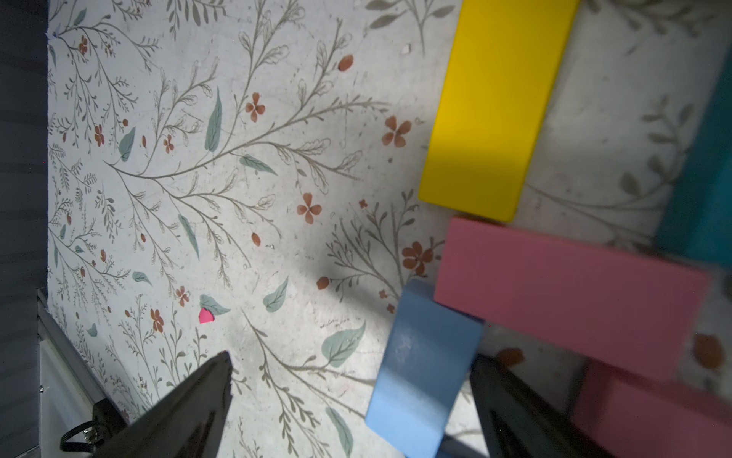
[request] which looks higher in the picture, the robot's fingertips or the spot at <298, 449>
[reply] The robot's fingertips
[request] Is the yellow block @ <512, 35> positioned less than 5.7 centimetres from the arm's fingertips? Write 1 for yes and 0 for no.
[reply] 0
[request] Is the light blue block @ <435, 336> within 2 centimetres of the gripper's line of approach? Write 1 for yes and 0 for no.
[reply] 0
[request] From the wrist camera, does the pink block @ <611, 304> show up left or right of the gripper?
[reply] Right
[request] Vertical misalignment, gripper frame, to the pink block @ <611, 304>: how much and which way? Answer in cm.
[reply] 3.9 centimetres up
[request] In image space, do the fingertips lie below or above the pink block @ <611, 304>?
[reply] Below
